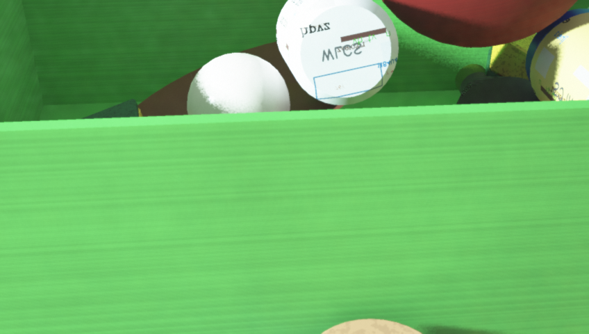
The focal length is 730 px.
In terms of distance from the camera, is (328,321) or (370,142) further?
(328,321)

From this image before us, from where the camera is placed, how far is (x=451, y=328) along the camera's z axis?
0.37 meters

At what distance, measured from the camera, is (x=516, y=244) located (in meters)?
0.34

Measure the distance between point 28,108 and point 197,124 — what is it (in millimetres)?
426

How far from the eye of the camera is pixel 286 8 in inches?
19.45

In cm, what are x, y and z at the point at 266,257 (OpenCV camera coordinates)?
(-1.3, 4.1, 32.6)

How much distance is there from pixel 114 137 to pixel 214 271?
0.08m

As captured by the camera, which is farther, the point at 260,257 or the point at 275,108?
the point at 275,108

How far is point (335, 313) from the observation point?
352mm

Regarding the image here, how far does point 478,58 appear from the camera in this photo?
2.398 ft

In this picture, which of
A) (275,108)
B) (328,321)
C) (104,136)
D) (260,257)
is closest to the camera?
(104,136)

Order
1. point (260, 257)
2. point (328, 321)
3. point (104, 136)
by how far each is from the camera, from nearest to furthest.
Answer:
point (104, 136)
point (260, 257)
point (328, 321)

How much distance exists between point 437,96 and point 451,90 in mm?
20

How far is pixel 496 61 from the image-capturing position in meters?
0.64

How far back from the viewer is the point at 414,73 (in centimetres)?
73.3

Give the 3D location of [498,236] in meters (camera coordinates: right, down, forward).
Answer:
(0.094, 0.032, 0.334)

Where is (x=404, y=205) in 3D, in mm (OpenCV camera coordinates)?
(48, 17, 317)

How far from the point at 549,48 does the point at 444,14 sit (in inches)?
3.44

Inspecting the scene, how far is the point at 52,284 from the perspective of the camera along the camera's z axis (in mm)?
322

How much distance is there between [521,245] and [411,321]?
6.6 centimetres

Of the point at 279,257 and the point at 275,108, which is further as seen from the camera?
the point at 275,108

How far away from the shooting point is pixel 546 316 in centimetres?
37.0

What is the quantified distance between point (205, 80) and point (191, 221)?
164mm
